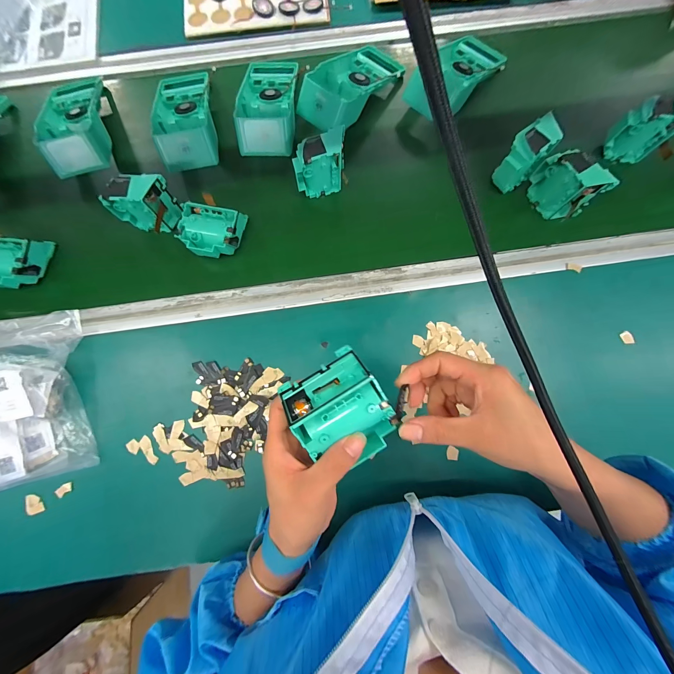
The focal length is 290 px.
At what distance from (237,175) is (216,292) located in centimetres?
20.4

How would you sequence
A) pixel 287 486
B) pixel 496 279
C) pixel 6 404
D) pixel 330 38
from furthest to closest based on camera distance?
pixel 330 38
pixel 6 404
pixel 287 486
pixel 496 279

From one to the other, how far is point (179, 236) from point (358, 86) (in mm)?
362

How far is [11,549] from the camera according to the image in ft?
1.201

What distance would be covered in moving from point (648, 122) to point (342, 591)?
2.145 feet

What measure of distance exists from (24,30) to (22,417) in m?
0.662

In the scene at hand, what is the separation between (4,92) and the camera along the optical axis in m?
0.486

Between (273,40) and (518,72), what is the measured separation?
450 mm

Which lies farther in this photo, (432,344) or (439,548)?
(432,344)

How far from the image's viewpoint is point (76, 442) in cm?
37.5

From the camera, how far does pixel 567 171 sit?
1.237 feet

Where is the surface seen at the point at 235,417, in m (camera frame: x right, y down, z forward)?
(-0.130, 0.104, 0.379)

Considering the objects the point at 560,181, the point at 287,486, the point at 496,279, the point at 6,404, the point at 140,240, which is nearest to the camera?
the point at 496,279

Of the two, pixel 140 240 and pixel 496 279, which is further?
pixel 140 240

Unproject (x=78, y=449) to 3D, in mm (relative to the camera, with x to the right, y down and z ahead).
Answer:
(-325, 142, 372)

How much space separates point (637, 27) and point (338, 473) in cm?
90.3

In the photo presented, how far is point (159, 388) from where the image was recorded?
15.42 inches

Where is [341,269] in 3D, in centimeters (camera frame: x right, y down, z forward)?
(0.9, -12.3, 53.7)

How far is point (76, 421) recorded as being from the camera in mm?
382

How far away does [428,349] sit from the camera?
1.289ft

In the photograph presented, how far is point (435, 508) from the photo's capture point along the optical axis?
0.886ft

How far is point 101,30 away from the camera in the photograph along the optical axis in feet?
1.670

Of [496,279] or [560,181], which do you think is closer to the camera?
[496,279]
